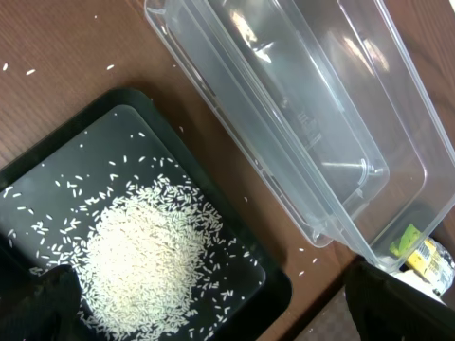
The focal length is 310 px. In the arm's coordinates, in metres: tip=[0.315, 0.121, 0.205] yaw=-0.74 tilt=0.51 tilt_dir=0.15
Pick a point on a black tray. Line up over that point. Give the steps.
Black tray: pixel (122, 114)
Spot straight below the gripper: (134, 190)
Offset right in the image ≈ -0.010 m
Offset up in the image ≈ 0.072 m
Image right, in the arm's axes = (cos(yaw), sin(yaw)) = (cos(-0.74), sin(-0.74)) = (0.738, -0.674)
Image up, in the arm's axes = (-sin(yaw), cos(yaw)) = (0.674, 0.738)
Move = offset right * image right + offset up * image up = -0.010 * (0.738, -0.674) + 0.072 * (0.674, 0.738) = (0.041, 0.060) m
New position = tip + move = (0.315, 0.121) + (0.041, 0.060) = (0.356, 0.181) m
Length of the move = sqrt(0.041^2 + 0.060^2) = 0.073 m
Lined up to begin with (within 0.02 m)? 0.073 >= 0.02, so no
